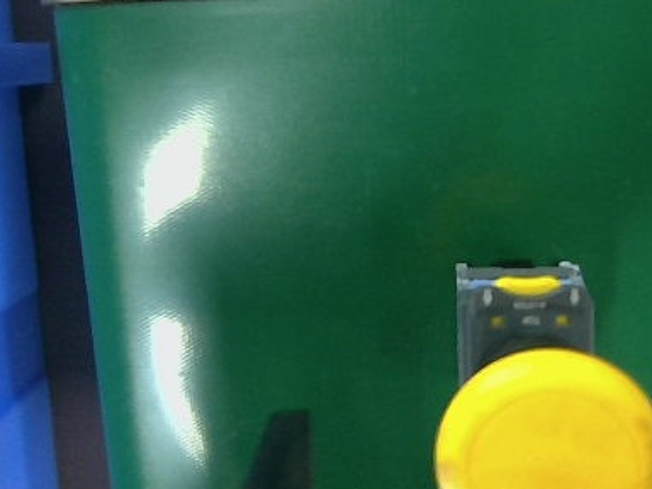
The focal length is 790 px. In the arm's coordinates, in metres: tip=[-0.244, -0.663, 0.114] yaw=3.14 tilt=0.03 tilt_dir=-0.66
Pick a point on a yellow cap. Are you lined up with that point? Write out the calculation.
Yellow cap: at (550, 442)
Where the gripper would land: (474, 446)
Gap right in the image ≈ 0.013 m
Gap up in the image ≈ 0.012 m
Image right, in the arm's axes = (cos(yaw), sin(yaw)) = (cos(3.14), sin(3.14)) = (-1.000, 0.002)
Image up, in the arm's axes = (-sin(yaw), cos(yaw)) = (-0.002, -1.000)
Move = gap right × image right + gap up × image up = 0.013 × (-1.000, 0.002) + 0.012 × (-0.002, -1.000) = (-0.013, -0.012) m
New position = tip + move = (-0.244, -0.663) + (-0.013, -0.012) = (-0.257, -0.675) m
Length of the move = √((-0.013)² + (-0.012)²) = 0.018 m
Lined up (within 0.02 m)? 0.018 < 0.02, so yes
